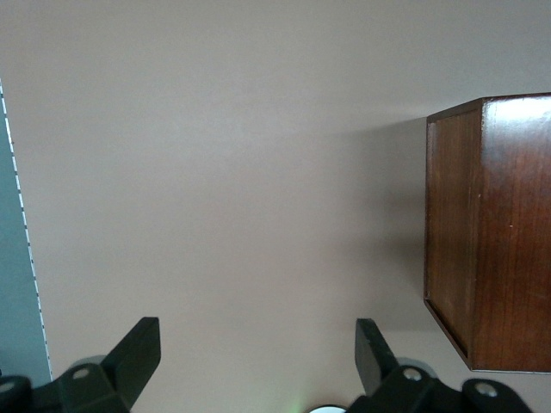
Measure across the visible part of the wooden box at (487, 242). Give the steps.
Actual span: about 33.7 cm
Endpoints: (487, 98), (487, 369)
Span in the image = 369 - 98 = 271 px
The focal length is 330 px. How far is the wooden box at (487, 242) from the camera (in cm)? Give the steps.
Distance = focal length * actual span / span in the image = 330 * 33.7 / 271 = 41.0 cm
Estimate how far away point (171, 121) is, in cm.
64.1
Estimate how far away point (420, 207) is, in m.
0.61
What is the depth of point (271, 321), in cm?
68.3
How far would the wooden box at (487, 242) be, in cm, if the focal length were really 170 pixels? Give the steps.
Distance = focal length * actual span / span in the image = 170 * 33.7 / 271 = 21.1 cm
